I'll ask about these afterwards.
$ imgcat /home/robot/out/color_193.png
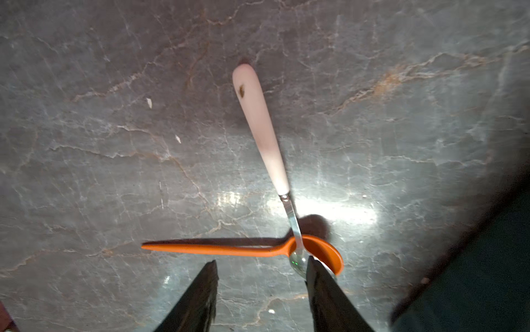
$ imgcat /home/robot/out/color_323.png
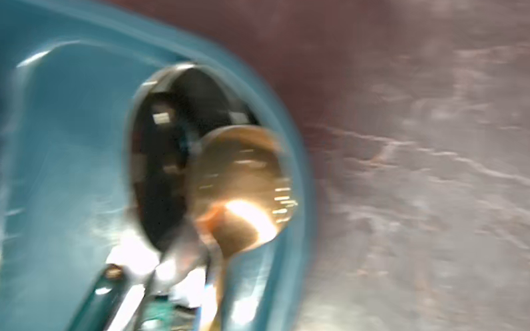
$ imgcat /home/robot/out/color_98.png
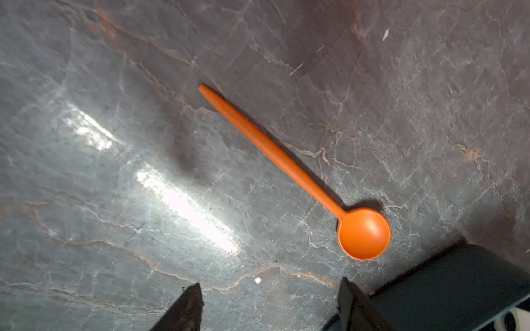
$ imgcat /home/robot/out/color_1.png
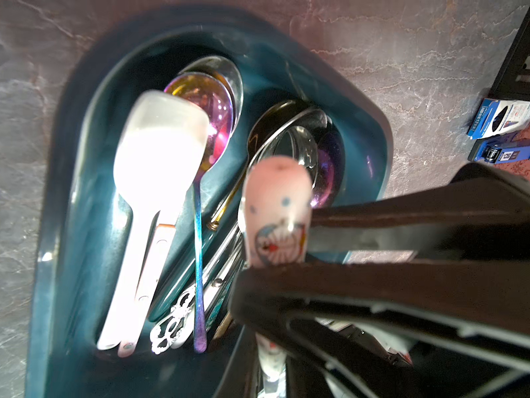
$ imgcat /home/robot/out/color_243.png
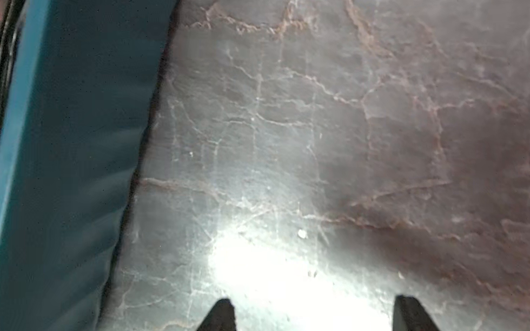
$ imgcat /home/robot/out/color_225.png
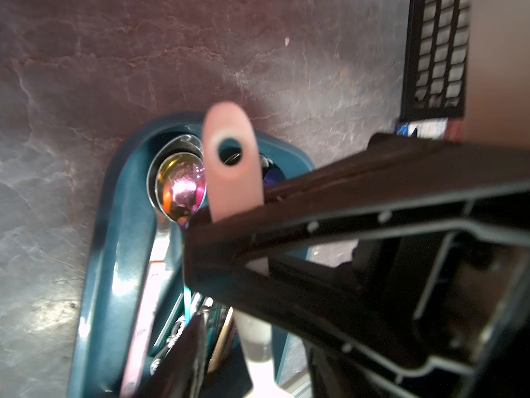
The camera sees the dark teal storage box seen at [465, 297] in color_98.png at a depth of 186 millimeters.
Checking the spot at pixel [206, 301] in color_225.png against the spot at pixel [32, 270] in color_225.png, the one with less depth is the spot at pixel [32, 270] in color_225.png.
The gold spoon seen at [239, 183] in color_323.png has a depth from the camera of 155 millimeters.
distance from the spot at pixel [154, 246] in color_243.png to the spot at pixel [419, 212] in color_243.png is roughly 108 millimeters
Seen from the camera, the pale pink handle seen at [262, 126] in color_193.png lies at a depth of 118 millimeters.
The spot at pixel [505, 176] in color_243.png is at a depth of 114 millimeters.
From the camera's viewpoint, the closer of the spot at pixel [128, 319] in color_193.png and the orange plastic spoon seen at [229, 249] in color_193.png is the orange plastic spoon seen at [229, 249] in color_193.png.
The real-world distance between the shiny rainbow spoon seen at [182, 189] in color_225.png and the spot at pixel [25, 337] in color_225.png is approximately 139 millimeters.
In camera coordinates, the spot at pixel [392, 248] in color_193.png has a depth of 152 millimeters.
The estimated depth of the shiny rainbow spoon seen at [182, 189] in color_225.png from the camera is 166 millimeters.
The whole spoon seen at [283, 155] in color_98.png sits 131 millimeters from the camera.
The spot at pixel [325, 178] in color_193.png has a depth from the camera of 137 millimeters.
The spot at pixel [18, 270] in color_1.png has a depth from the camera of 130 millimeters.
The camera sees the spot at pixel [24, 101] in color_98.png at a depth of 95 millimeters.
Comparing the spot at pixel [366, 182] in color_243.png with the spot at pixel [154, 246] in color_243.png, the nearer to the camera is the spot at pixel [366, 182] in color_243.png.
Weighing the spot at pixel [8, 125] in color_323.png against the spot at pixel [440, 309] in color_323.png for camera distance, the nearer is the spot at pixel [440, 309] in color_323.png.
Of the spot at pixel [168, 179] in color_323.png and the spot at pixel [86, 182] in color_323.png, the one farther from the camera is the spot at pixel [86, 182] in color_323.png.
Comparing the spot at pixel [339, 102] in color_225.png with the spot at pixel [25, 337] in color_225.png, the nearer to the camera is the spot at pixel [25, 337] in color_225.png.
